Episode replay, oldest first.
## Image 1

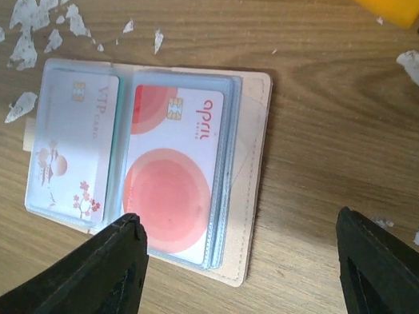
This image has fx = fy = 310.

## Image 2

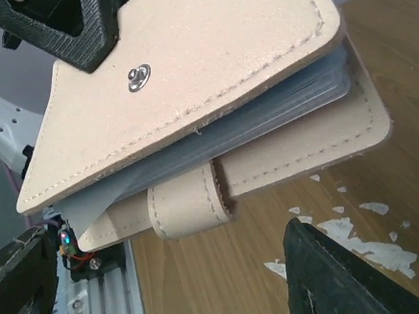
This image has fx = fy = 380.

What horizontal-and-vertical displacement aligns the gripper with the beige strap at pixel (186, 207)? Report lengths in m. Right 0.004 m and up 0.008 m
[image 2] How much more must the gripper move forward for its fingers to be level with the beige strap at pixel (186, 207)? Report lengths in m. Around 0.005 m
